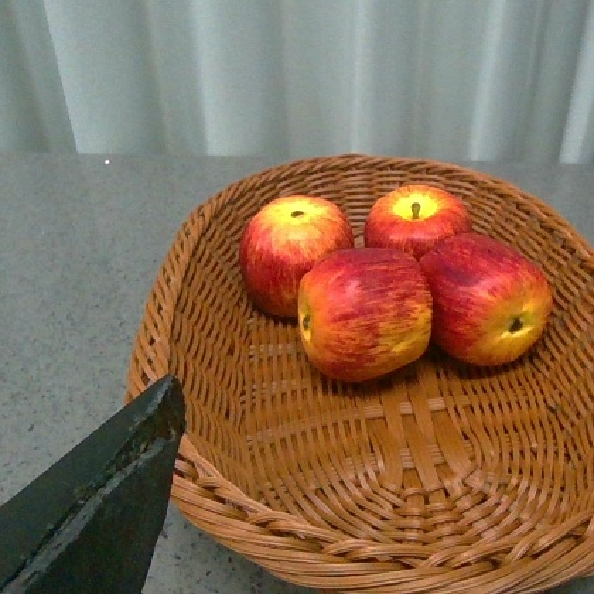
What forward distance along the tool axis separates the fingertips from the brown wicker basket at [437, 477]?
around 9.1 cm
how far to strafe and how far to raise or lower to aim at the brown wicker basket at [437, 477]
right 2.6 cm / down 13.7 cm
